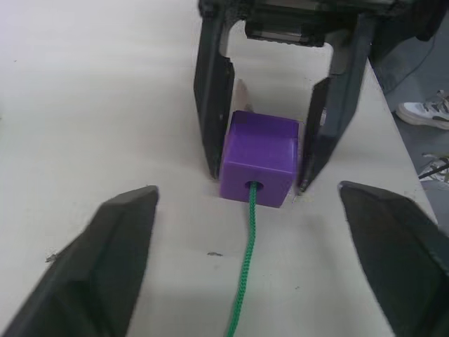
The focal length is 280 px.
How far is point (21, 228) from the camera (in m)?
0.110
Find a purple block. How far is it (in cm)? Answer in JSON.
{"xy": [258, 166], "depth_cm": 10.4}
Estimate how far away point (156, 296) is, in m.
0.099
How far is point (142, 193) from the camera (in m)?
0.090
